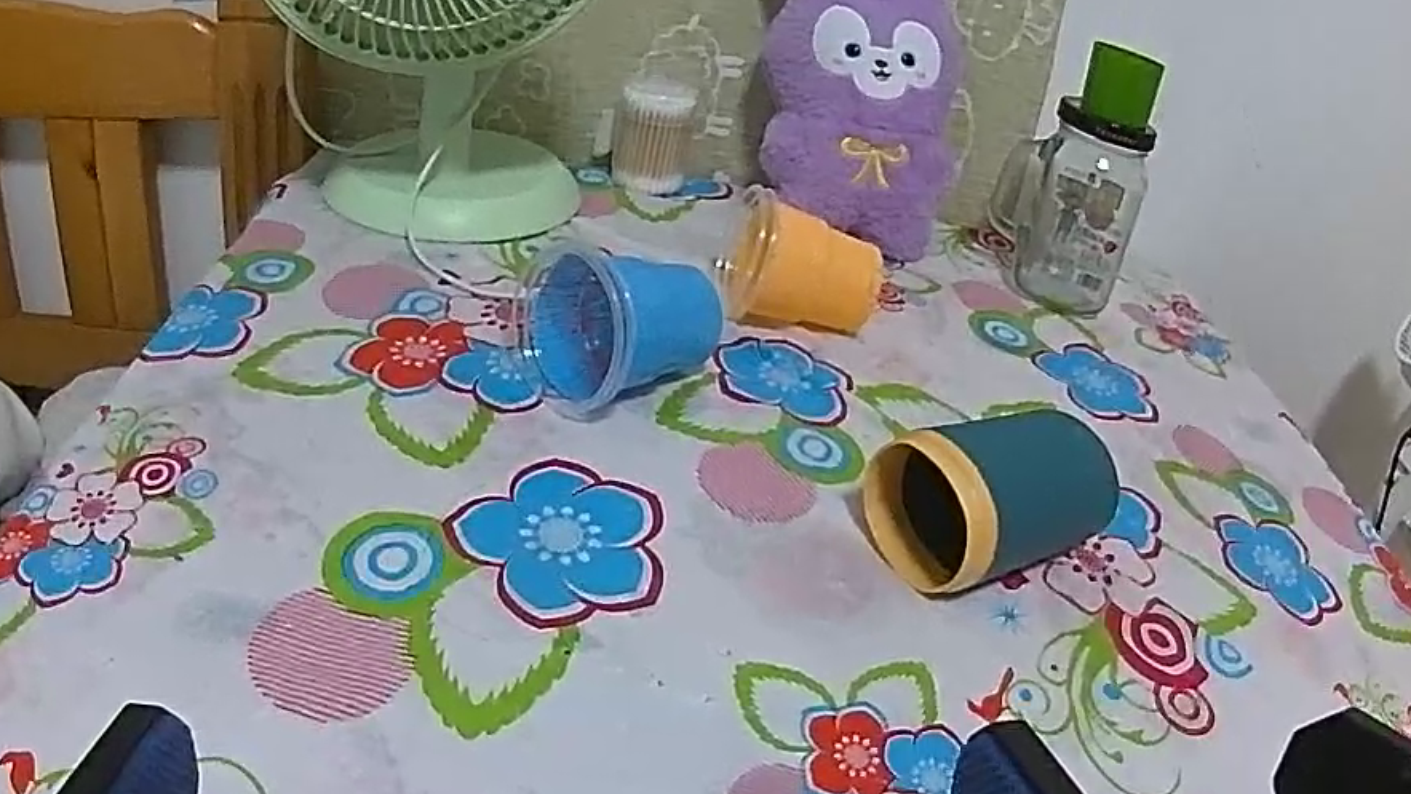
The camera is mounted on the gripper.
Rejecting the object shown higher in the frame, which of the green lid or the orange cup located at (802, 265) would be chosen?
the orange cup
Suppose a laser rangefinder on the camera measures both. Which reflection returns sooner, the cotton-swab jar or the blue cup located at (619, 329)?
the blue cup
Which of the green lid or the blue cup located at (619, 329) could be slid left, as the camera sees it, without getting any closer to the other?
the blue cup
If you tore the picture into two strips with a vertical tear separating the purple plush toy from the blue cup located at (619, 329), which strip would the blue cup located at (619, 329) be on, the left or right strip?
left
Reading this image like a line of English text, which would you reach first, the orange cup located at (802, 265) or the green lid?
the orange cup
